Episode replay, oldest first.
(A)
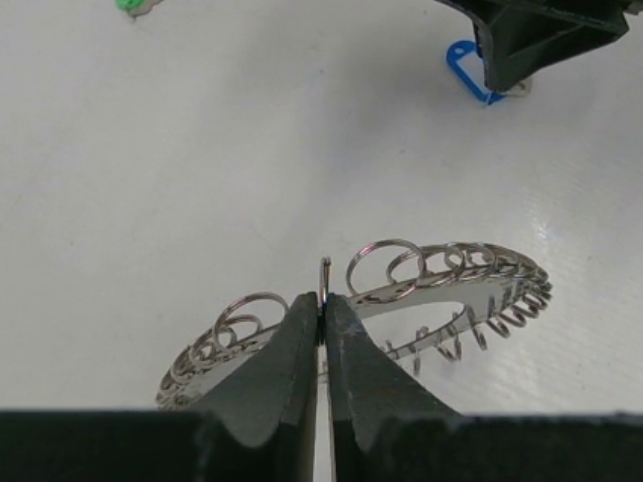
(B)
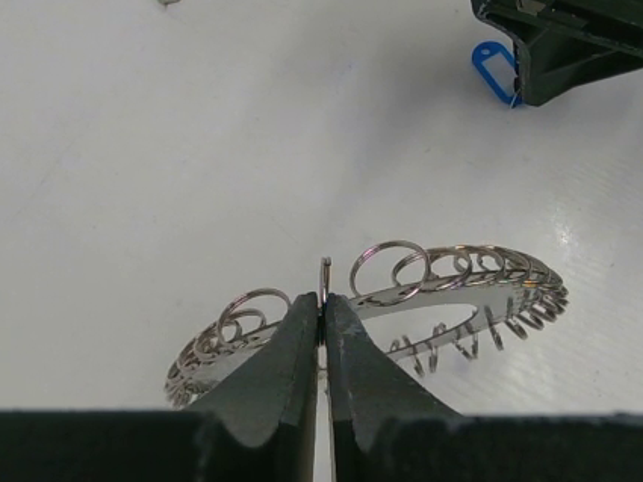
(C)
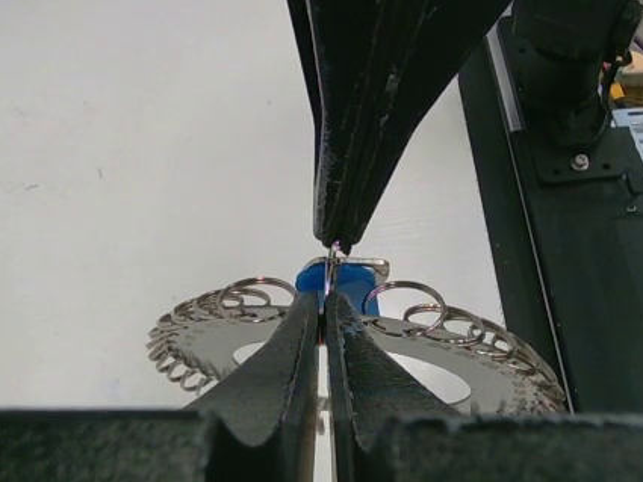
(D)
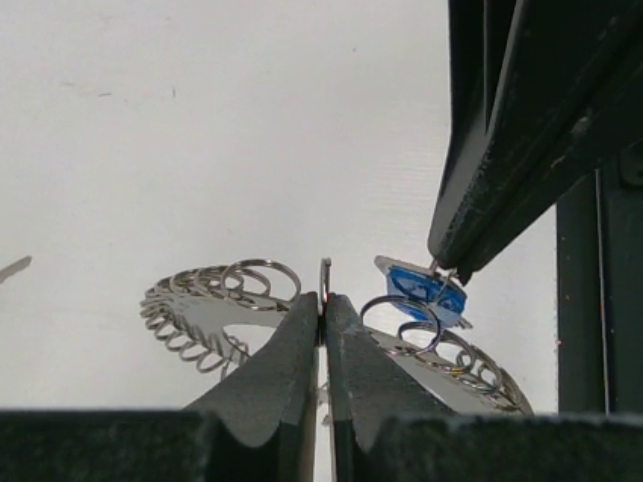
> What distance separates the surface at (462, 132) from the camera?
~13 cm
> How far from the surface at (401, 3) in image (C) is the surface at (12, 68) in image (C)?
~67 cm
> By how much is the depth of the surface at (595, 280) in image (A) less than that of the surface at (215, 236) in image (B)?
6 cm
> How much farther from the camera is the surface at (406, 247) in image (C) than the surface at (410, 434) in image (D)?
45 cm
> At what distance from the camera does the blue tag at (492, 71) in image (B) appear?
~36 cm
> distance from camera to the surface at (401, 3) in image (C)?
~10 cm
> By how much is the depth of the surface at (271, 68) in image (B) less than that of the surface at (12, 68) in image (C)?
26 cm
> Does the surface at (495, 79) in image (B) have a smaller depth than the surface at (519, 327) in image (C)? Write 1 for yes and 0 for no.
1
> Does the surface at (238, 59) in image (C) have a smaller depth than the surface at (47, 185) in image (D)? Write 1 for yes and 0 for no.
0
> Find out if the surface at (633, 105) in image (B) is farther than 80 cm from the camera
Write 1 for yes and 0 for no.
0
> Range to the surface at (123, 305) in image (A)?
~37 cm
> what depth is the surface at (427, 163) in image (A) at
~35 cm
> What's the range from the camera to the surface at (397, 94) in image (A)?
~37 cm
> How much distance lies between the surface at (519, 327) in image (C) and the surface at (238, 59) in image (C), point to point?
~38 cm
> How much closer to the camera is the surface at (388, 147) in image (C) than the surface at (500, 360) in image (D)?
30 cm
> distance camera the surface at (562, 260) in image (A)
~32 cm
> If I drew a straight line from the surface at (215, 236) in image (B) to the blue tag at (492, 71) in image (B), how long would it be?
~20 cm
